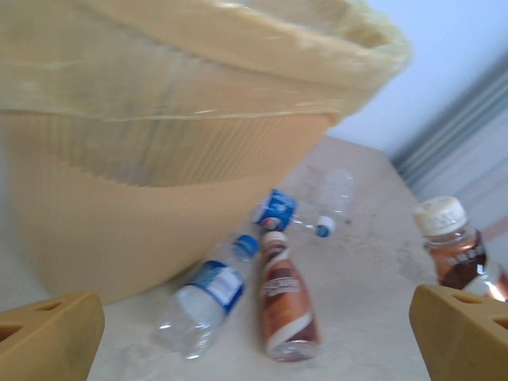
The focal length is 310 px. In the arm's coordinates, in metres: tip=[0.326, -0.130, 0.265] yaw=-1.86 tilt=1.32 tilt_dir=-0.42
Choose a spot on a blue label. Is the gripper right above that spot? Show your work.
Blue label: at (219, 283)
Going straight down, the gripper lands: below the picture
Gap right in the picture ≈ 0.059 m
Gap up in the picture ≈ 0.120 m
Picture right, in the arm's axes = (cos(yaw), sin(yaw)) = (cos(-1.86), sin(-1.86)) = (-0.285, -0.958)
Picture up, in the arm's axes = (-sin(yaw), cos(yaw)) = (0.958, -0.285)
Move = gap right × picture right + gap up × picture up = 0.059 × (-0.285, -0.958) + 0.120 × (0.958, -0.285) = (0.098, -0.091) m
New position = tip + move = (0.326, -0.130) + (0.098, -0.091) = (0.424, -0.221) m
Distance to move = √(0.098² + (-0.091)²) = 0.134 m
Lined up (within 0.02 m)? 0.134 ≥ 0.02, so no
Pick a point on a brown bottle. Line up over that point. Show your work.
Brown bottle: at (286, 302)
Going straight down, the gripper lands: below the picture
Gap right in the picture ≈ 0.140 m
Gap up in the picture ≈ 0.120 m
Picture right, in the arm's axes = (cos(yaw), sin(yaw)) = (cos(-1.86), sin(-1.86)) = (-0.285, -0.958)
Picture up, in the arm's axes = (-sin(yaw), cos(yaw)) = (0.958, -0.285)
Move = gap right × picture right + gap up × picture up = 0.140 × (-0.285, -0.958) + 0.120 × (0.958, -0.285) = (0.075, -0.168) m
New position = tip + move = (0.326, -0.130) + (0.075, -0.168) = (0.401, -0.298) m
Distance to move = √(0.075² + (-0.168)²) = 0.184 m
Lined up before moving (within 0.02 m)? 0.184 ≥ 0.02, so no
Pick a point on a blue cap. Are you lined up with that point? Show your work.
Blue cap: at (323, 230)
Going straight down, the gripper lands: below the picture
Gap right in the picture ≈ 0.228 m
Gap up in the picture ≈ 0.267 m
Picture right, in the arm's axes = (cos(yaw), sin(yaw)) = (cos(-1.86), sin(-1.86)) = (-0.285, -0.958)
Picture up, in the arm's axes = (-sin(yaw), cos(yaw)) = (0.958, -0.285)
Move = gap right × picture right + gap up × picture up = 0.228 × (-0.285, -0.958) + 0.267 × (0.958, -0.285) = (0.191, -0.295) m
New position = tip + move = (0.326, -0.130) + (0.191, -0.295) = (0.517, -0.425) m
Distance to move = √(0.191² + (-0.295)²) = 0.351 m
Lined up (within 0.02 m)? 0.351 ≥ 0.02, so no
